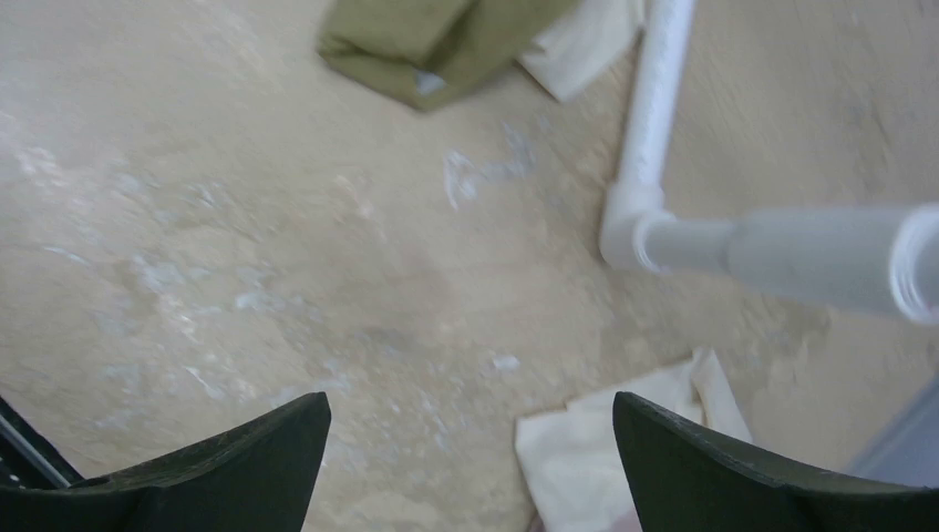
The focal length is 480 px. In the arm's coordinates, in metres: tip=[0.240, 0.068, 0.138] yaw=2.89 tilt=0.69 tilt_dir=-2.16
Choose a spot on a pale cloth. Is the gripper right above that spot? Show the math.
Pale cloth: at (565, 440)
Going straight down, the gripper lands at: (409, 314)
Error right in the image ~ 0.096 m
Error up in the image ~ -0.083 m
Image right, in the arm's axes = (cos(yaw), sin(yaw)) = (cos(2.89), sin(2.89)) = (-0.969, 0.249)
Image up, in the arm's axes = (-sin(yaw), cos(yaw)) = (-0.249, -0.969)
Move = error right * image right + error up * image up = 0.096 * (-0.969, 0.249) + (-0.083) * (-0.249, -0.969) = (-0.072, 0.104) m
Target = tip + move = (0.240, 0.068) + (-0.072, 0.104) = (0.168, 0.172) m
Distance to move = sqrt((-0.072)**2 + 0.104**2) = 0.126 m
Lined up (within 0.02 m)? 0.126 >= 0.02, so no
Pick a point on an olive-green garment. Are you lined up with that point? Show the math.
Olive-green garment: at (395, 43)
Going straight down, the gripper lands at: (409, 314)
Error right in the image ~ -0.008 m
Error up in the image ~ 0.140 m
Image right, in the arm's axes = (cos(yaw), sin(yaw)) = (cos(2.89), sin(2.89)) = (-0.969, 0.249)
Image up, in the arm's axes = (-sin(yaw), cos(yaw)) = (-0.249, -0.969)
Move = error right * image right + error up * image up = -0.008 * (-0.969, 0.249) + 0.140 * (-0.249, -0.969) = (-0.027, -0.138) m
Target = tip + move = (0.240, 0.068) + (-0.027, -0.138) = (0.213, -0.070) m
Distance to move = sqrt((-0.027)**2 + (-0.138)**2) = 0.141 m
Lined up (within 0.02 m)? 0.141 >= 0.02, so no
